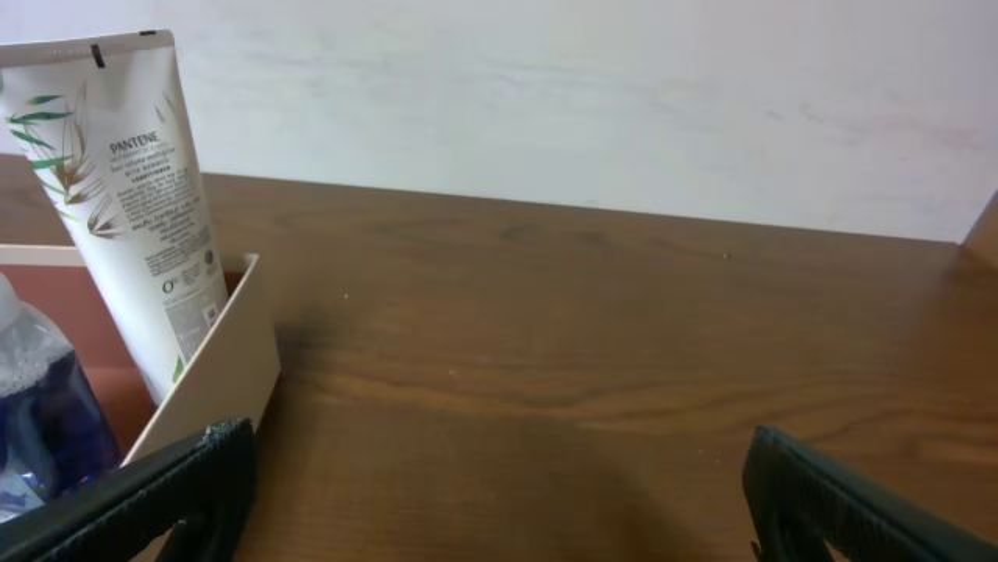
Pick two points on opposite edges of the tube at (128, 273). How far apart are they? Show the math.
Real size ≈ 17.4 cm
Edges: (79, 39), (155, 400)
Size in pixels = √((155 − 79)² + (400 − 39)²) = 369 px
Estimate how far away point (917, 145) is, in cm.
55.2
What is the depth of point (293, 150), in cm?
59.7
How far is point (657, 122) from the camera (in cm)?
55.4
